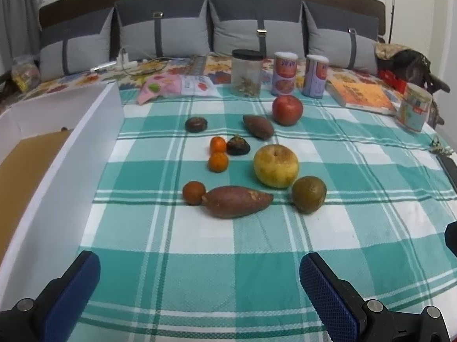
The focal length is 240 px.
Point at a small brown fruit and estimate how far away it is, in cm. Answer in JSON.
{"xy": [193, 193], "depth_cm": 31.8}
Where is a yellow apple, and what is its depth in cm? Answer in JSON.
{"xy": [276, 166], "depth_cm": 31.5}
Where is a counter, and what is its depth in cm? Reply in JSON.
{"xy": [241, 277], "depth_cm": 24.5}
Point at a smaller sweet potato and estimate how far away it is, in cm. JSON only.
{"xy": [258, 126], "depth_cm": 42.7}
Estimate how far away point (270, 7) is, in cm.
107.5
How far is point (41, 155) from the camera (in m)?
0.444
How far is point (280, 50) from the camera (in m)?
1.188
